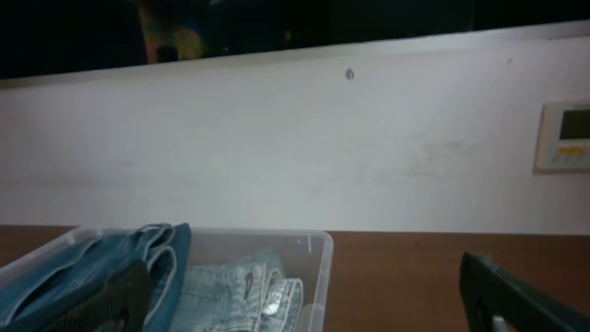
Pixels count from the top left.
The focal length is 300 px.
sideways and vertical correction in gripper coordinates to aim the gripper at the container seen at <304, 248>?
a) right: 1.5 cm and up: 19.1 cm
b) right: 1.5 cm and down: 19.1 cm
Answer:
b) right: 1.5 cm and down: 19.1 cm
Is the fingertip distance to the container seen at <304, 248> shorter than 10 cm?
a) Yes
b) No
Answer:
b) No
